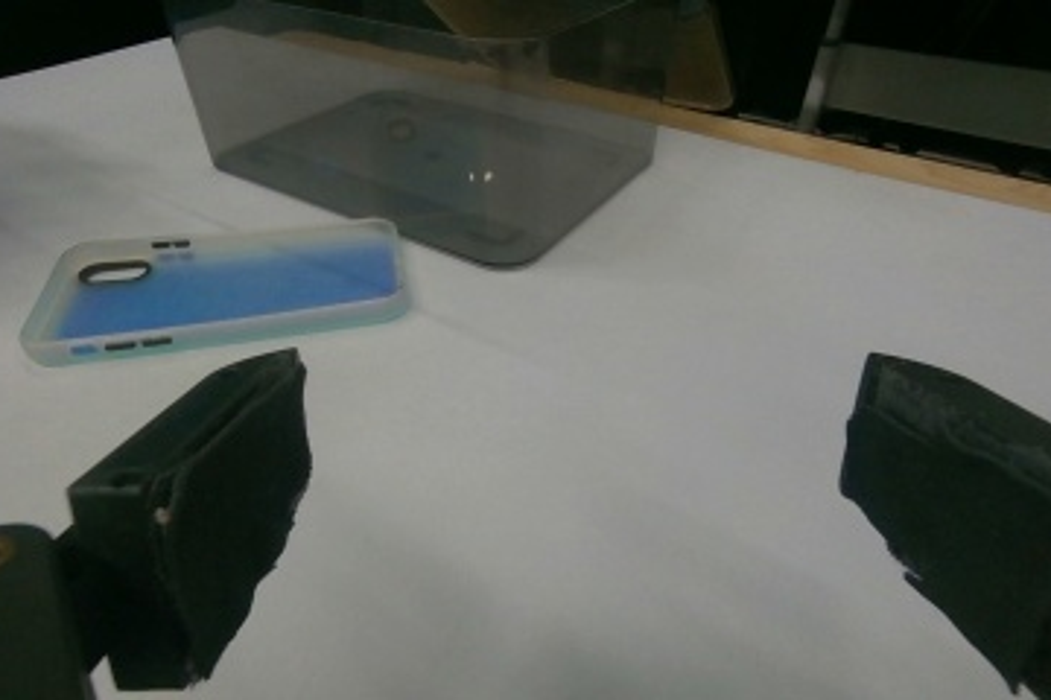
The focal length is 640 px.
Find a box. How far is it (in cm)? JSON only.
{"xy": [433, 118], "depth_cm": 25.8}
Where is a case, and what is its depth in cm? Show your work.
Position in the image: (220, 290)
Endpoints: (34, 309), (402, 262)
Size in pixels = sqrt((402 - 34)^2 + (309 - 262)^2) = 371 px
True size: about 15.4 cm
Distance = focal length * true size / size in pixels = 640 * 15.4 / 371 = 26.6 cm
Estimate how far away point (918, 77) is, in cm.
141.8
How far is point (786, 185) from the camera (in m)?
0.357
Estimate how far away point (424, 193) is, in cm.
28.5
